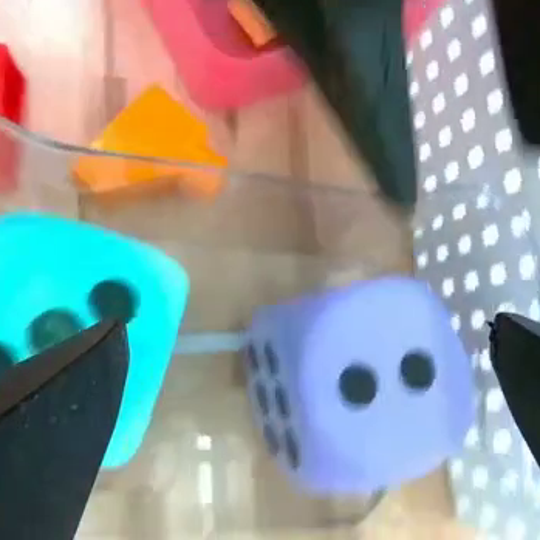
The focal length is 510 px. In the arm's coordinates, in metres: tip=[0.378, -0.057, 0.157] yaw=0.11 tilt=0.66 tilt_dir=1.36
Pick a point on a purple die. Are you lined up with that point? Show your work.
Purple die: at (358, 361)
Spot straight below the gripper: (217, 375)
Gap right in the picture ≈ 0.045 m
Gap up in the picture ≈ 0.003 m
Picture right, in the arm's axes = (cos(yaw), sin(yaw)) = (cos(0.11), sin(0.11)) = (0.994, 0.110)
Picture up, in the arm's axes = (-sin(yaw), cos(yaw)) = (-0.110, 0.994)
Move = gap right * picture right + gap up * picture up = 0.045 * (0.994, 0.110) + 0.003 * (-0.110, 0.994) = (0.044, 0.008) m
Goal = tip + move = (0.378, -0.057) + (0.044, 0.008) = (0.422, -0.049) m
Length of the move = sqrt(0.044^2 + 0.008^2) = 0.045 m
Lined up (within 0.02 m)? 0.045 >= 0.02, so no
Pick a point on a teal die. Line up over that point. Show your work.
Teal die: at (51, 274)
Spot straight below the gripper: (217, 375)
Gap right in the picture ≈ -0.071 m
Gap up in the picture ≈ 0.030 m
Picture right, in the arm's axes = (cos(yaw), sin(yaw)) = (cos(0.11), sin(0.11)) = (0.994, 0.110)
Picture up, in the arm's axes = (-sin(yaw), cos(yaw)) = (-0.110, 0.994)
Move = gap right * picture right + gap up * picture up = -0.071 * (0.994, 0.110) + 0.030 * (-0.110, 0.994) = (-0.074, 0.022) m
Goal = tip + move = (0.378, -0.057) + (-0.074, 0.022) = (0.304, -0.035) m
Length of the move = sqrt((-0.074)^2 + 0.022^2) = 0.077 m
Lined up before moving (within 0.02 m)? 0.077 >= 0.02, so no
